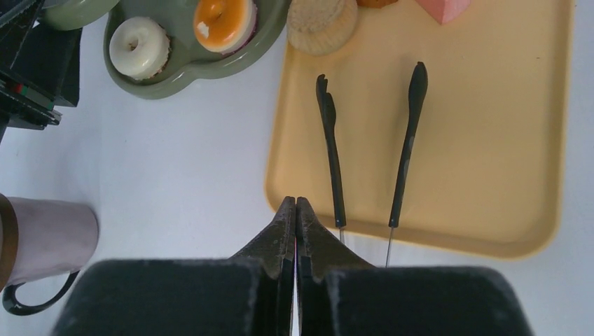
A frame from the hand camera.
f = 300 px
Moving the flat orange-yellow rectangular tray @ (490, 139) horizontally to reach the pale ridged round bun @ (322, 24): right or left? Left.
On screen, must the pale ridged round bun @ (322, 24) move down or up to reach the flat orange-yellow rectangular tray @ (490, 139)? Down.
Is 170 mm forward too far, in the sense that the gripper's fingertips would go past the flat orange-yellow rectangular tray @ (490, 139)? Yes or no? Yes.
